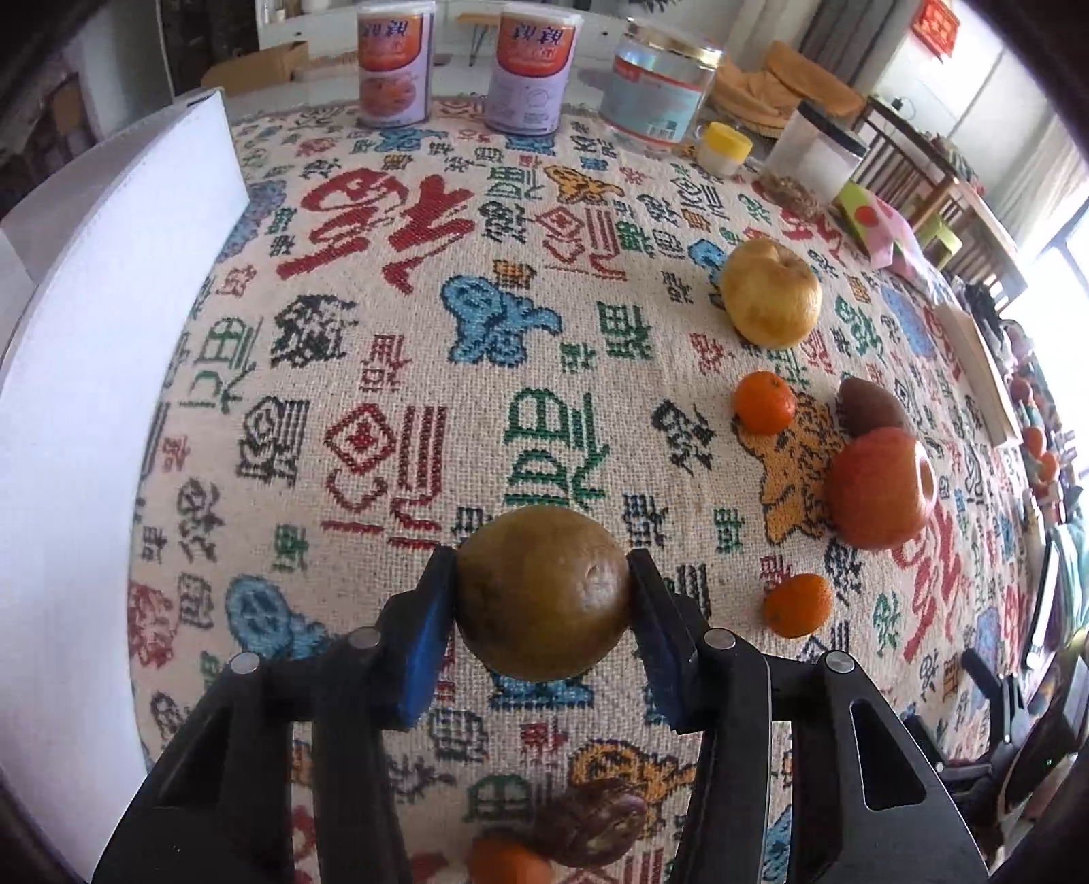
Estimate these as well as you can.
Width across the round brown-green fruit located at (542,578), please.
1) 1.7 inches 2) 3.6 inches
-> 1)
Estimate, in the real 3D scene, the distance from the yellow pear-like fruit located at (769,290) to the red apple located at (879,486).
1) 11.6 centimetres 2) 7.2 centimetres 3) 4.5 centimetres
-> 1)
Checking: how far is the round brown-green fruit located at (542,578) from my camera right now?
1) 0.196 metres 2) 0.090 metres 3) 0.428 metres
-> 2)
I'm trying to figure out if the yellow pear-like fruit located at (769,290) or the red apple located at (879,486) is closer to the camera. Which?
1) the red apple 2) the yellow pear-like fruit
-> 1)
